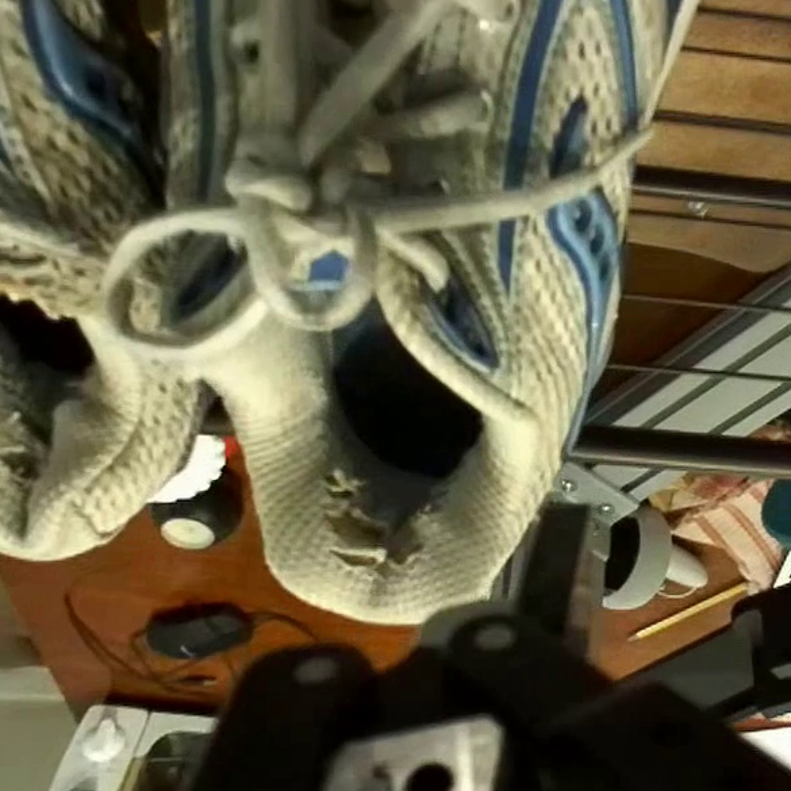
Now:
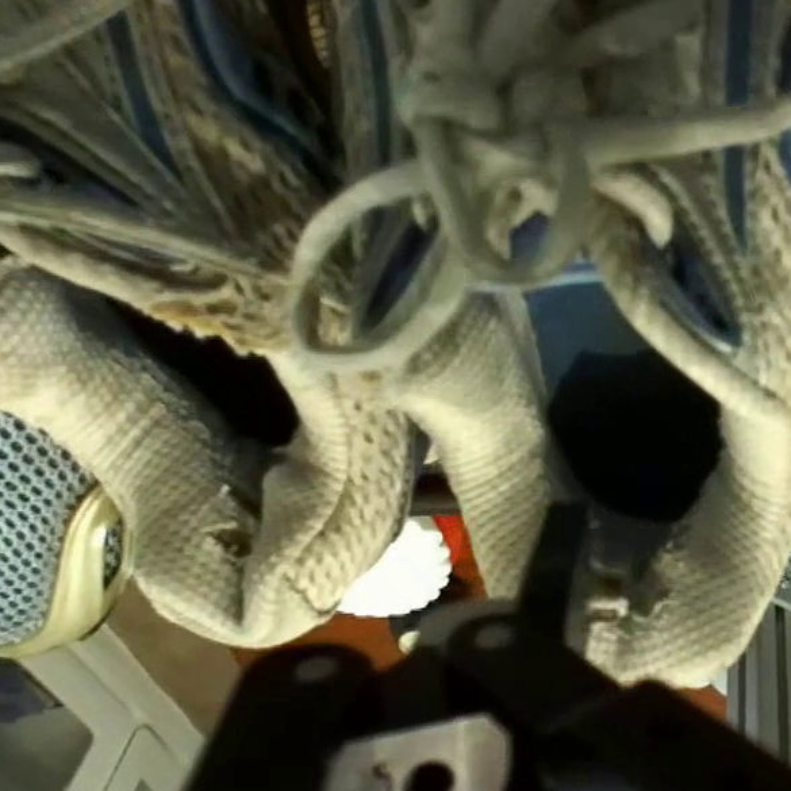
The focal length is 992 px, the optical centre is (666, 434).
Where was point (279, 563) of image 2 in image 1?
[67, 491]
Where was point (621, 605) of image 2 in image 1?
[380, 553]
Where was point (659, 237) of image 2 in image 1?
[436, 284]
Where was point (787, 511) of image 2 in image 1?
[530, 489]
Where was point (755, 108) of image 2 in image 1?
[526, 192]
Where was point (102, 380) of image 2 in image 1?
out of view
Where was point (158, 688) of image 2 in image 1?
out of view
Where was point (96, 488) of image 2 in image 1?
out of view
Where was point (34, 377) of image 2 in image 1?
out of view
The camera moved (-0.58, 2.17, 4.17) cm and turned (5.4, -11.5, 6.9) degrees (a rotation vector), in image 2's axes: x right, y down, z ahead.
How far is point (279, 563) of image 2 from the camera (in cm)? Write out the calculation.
Match in image 1: (67, 491)
Lens distortion: small
Without the rotation = (67, 491) rotated by (-5.4, 11.5, -6.9) degrees = (322, 631)
Disparity in y = 631 - 563 = 68 px
Pixels from centre = 631 - 434 = 197 px
Depth = (focal length × move down - pixels from centre × move ahead) / disparity = (992 × 2.17 - 197 × 4.17) / 68 = (2152.64 - 821.49) / 68 = 1331.15 / 68 = 19.6 cm
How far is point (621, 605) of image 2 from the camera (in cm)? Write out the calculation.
Match in image 1: (380, 553)
Lens distortion: small
Without the rotation = (380, 553) rotated by (-5.4, 11.5, -6.9) degrees = (605, 665)
Disparity in y = 665 - 605 = 60 px
Pixels from centre = 665 - 434 = 231 px
Depth = (focal length × move down - pixels from centre × move ahead) / disparity = (992 × 2.17 - 231 × 4.17) / 60 = (2152.64 - 963.27) / 60 = 1189.37 / 60 = 19.8 cm
